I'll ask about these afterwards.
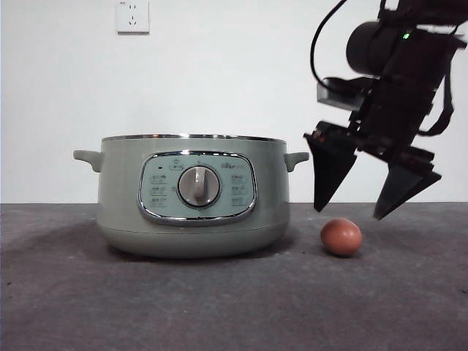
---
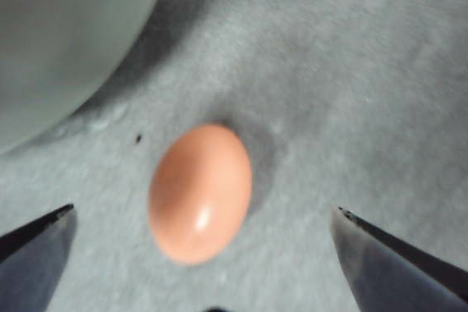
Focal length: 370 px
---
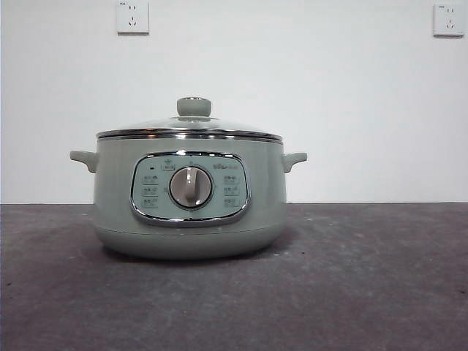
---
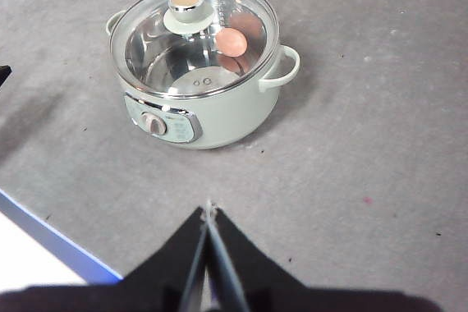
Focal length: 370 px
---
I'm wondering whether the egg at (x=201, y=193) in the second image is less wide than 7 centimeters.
yep

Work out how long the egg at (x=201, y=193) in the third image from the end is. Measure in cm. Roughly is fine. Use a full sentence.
Measured along its longest side, the egg at (x=201, y=193) in the third image from the end is about 6 centimeters.

